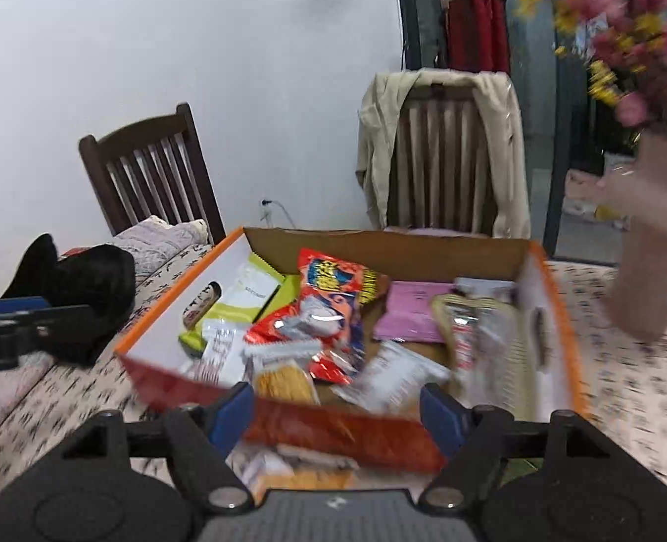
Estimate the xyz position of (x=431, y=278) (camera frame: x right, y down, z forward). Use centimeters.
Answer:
(10.3, 0.7, 37.8)

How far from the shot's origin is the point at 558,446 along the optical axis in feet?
0.21

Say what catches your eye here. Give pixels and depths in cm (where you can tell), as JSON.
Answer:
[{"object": "cookie pack", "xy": [283, 381], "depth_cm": 24.6}, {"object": "red chip bag", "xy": [332, 292], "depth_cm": 33.7}, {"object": "pink vase", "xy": [659, 243]}, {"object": "pink packet", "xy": [414, 312], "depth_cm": 32.7}]

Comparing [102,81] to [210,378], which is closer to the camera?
[210,378]

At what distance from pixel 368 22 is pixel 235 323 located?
1.61 meters

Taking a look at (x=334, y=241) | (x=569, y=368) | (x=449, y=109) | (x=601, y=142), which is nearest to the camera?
(x=569, y=368)

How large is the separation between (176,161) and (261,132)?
0.59 metres

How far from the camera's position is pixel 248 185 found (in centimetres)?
144.0

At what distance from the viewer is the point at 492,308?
0.31 meters

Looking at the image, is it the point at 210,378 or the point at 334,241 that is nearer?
the point at 210,378

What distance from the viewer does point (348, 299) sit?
12.86 inches

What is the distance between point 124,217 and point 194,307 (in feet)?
2.09

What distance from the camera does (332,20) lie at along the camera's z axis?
1396 millimetres

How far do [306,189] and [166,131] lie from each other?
3.086 ft

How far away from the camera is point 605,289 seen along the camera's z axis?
351mm

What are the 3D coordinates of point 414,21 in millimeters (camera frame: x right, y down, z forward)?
(357, -1138, 1356)

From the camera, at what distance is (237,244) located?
0.41 meters

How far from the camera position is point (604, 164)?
2596mm
